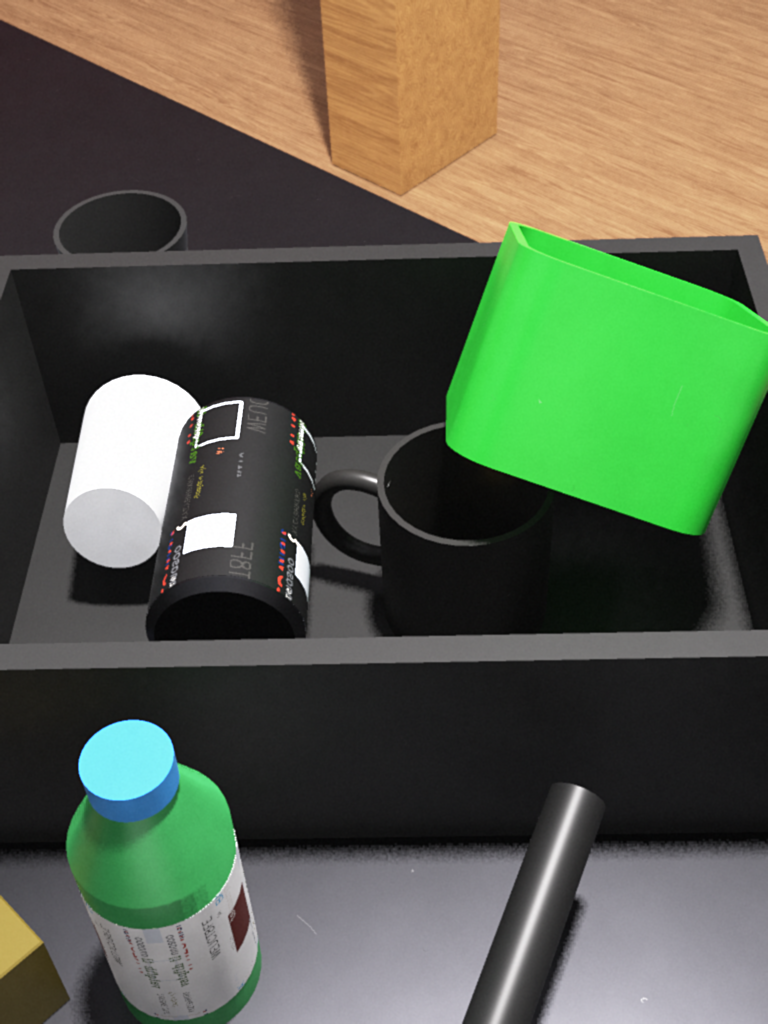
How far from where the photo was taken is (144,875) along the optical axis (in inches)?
17.03

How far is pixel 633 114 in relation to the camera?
2447 mm

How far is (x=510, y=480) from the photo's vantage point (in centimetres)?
63.1

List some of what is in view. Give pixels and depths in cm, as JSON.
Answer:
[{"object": "bottle", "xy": [163, 880], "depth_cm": 43.5}, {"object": "mug", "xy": [443, 568], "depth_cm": 57.6}]

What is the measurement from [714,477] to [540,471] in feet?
0.228

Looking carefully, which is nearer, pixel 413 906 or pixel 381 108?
pixel 413 906

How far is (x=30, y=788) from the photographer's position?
1.772ft

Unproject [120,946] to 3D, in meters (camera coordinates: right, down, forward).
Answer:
(-0.091, 0.150, 0.461)

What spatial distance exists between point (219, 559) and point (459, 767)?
126mm

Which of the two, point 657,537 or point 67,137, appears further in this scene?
point 67,137

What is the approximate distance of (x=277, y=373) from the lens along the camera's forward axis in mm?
705

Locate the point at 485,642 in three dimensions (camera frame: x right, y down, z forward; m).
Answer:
(0.037, 0.047, 0.484)

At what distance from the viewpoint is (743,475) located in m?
0.646

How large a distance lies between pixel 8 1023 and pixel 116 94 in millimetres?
735

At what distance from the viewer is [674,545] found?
2.203ft

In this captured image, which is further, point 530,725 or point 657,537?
point 657,537

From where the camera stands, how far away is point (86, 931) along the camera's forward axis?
541 mm

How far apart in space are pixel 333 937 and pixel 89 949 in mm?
98
